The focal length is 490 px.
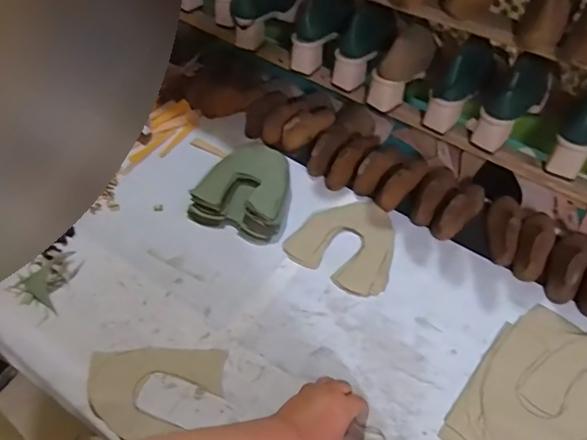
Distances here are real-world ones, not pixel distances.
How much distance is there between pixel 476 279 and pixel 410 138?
0.507 m

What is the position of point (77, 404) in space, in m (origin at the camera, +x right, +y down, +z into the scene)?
(-0.311, 0.265, 0.676)

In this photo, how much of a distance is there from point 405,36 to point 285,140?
0.291 m

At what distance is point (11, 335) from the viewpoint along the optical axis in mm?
732

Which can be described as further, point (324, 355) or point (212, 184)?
point (212, 184)

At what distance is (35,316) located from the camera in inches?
30.16

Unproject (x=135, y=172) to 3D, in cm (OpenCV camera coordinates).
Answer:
(-31.4, -9.2, 97.3)

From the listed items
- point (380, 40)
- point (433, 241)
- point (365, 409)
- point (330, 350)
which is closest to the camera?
point (365, 409)

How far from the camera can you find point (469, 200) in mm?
839

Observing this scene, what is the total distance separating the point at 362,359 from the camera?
27.59 inches

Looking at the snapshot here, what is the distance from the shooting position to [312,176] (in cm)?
93.9

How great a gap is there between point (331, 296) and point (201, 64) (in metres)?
0.701

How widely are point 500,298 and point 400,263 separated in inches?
6.29

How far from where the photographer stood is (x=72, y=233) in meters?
0.874

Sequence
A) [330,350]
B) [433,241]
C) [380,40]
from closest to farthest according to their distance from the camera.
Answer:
[330,350] < [433,241] < [380,40]

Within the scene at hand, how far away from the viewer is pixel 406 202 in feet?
2.886

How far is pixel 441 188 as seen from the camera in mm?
855

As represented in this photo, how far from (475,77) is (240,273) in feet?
1.612

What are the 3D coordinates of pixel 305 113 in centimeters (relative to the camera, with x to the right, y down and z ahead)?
(2.2, -21.2, 100.0)

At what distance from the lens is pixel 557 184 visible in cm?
76.0

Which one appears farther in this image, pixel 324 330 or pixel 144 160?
pixel 144 160

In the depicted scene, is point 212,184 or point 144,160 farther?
point 144,160

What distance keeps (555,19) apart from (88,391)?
78.9cm
